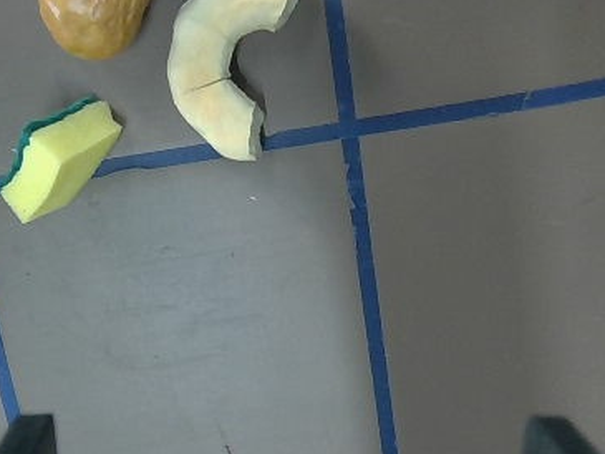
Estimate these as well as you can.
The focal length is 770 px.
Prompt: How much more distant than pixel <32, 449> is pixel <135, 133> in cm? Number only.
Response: 32.5

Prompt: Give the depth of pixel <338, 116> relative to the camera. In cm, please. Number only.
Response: 44.6

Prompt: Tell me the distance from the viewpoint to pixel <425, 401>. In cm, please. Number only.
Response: 47.0

